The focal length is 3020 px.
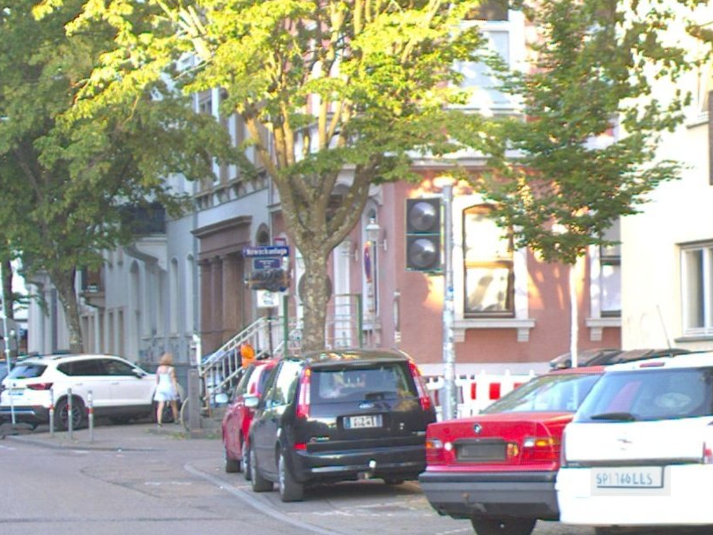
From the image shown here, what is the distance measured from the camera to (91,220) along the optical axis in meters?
68.5

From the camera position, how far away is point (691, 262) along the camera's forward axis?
40.7 metres

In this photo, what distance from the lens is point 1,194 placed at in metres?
66.9

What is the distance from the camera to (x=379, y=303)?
53.7 m

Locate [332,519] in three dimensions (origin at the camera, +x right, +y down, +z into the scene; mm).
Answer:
(-226, 2410, 28963)

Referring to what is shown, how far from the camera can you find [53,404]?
2555 inches

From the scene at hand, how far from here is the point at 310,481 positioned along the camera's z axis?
32.1 meters

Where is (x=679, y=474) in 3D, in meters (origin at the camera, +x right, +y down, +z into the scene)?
(2.19, 1.39, 20.36)

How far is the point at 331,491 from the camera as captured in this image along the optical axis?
3168 centimetres

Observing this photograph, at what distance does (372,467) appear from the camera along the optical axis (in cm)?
3159

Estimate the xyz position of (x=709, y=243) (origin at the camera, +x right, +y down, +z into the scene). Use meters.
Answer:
(4.68, -0.32, 39.94)

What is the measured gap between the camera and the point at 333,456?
104ft
